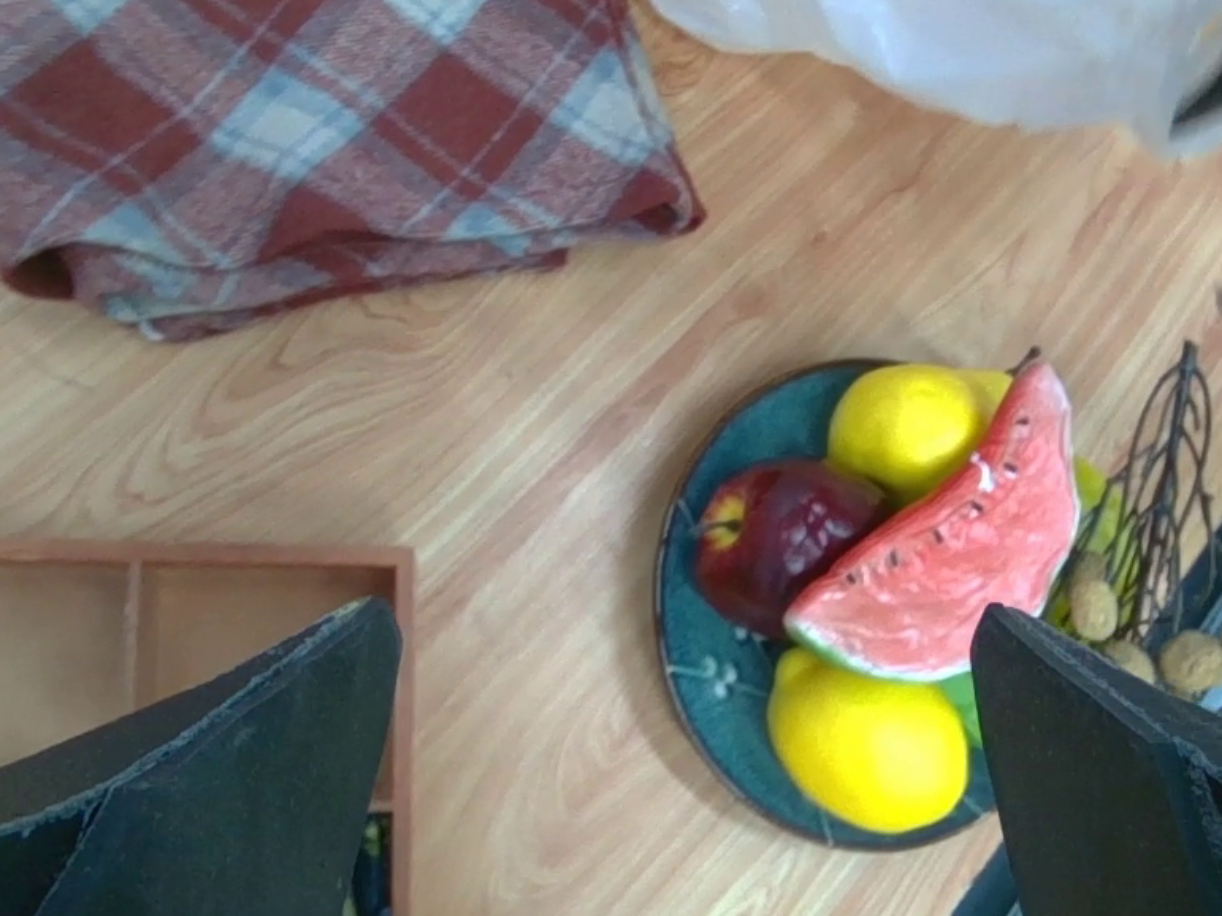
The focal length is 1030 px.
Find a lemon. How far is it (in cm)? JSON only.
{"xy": [861, 729], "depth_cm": 38.9}
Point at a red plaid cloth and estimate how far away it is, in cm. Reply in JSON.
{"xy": [313, 111], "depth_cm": 38.1}
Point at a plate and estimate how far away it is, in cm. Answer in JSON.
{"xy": [714, 655], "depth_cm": 42.6}
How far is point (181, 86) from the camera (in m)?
0.372
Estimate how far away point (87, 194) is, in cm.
32.7
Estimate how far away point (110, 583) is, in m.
0.365
